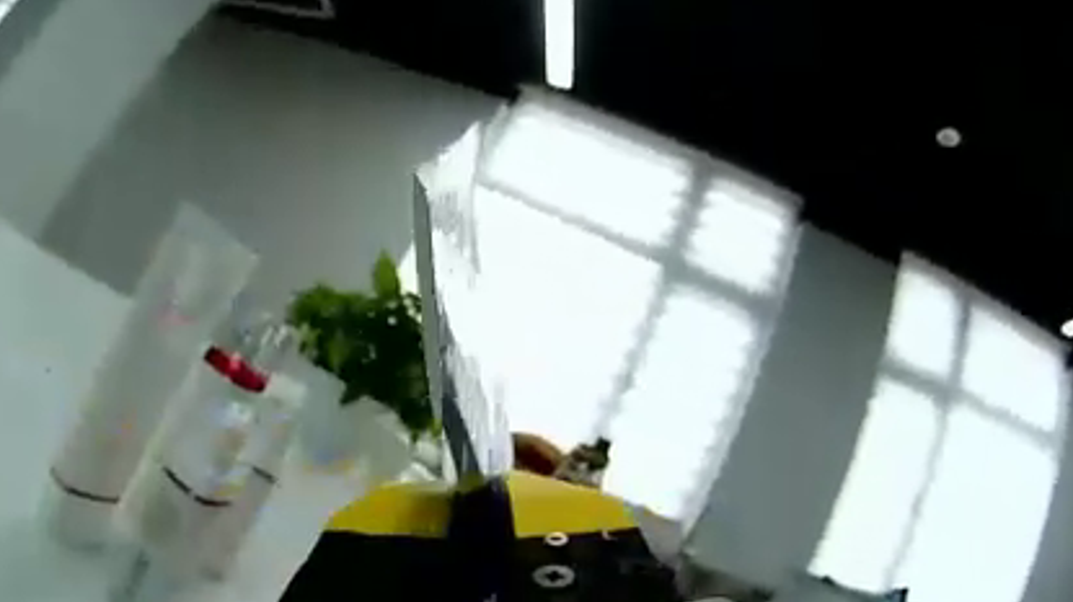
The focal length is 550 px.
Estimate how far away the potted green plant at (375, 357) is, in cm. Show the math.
True size: about 29.2 cm
Opposite edges: (344, 291), (411, 434)
Size in the image = sqrt((411 - 344)^2 + (434 - 291)^2) = 158 px
Depth = focal length * true size / size in the image = 550 * 29.2 / 158 = 101.6 cm
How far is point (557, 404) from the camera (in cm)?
227.3
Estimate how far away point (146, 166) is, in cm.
296.8
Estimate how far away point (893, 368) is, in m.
2.042
